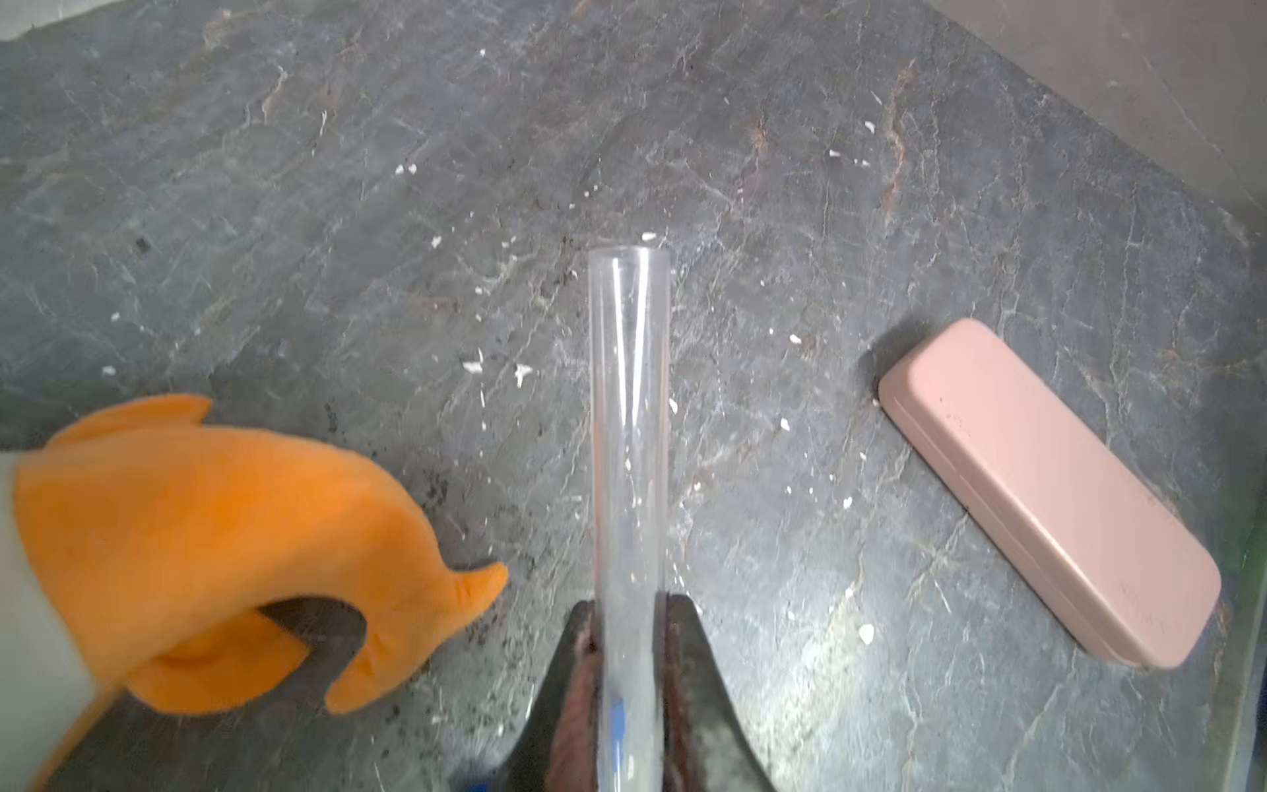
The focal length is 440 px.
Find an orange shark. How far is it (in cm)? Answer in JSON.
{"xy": [206, 534], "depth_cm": 13.9}
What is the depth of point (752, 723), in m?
0.189
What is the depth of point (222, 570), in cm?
14.2
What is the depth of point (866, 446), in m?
0.242
